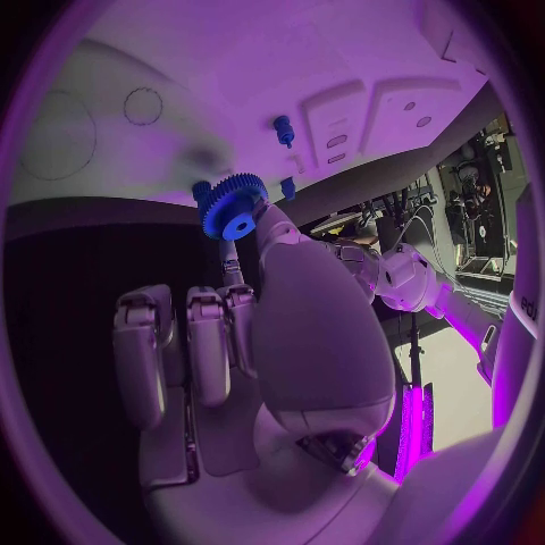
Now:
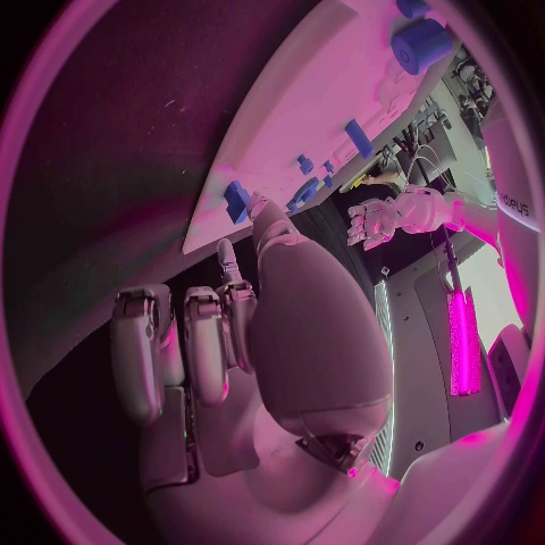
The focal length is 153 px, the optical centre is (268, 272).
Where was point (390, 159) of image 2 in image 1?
[369, 221]
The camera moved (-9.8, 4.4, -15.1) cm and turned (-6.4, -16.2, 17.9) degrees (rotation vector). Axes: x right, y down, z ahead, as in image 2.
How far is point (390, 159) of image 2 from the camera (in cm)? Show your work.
Same point in image 1: (369, 221)
Lens distortion: too large to triangulate
Depth by eye ≈ 105.0 cm
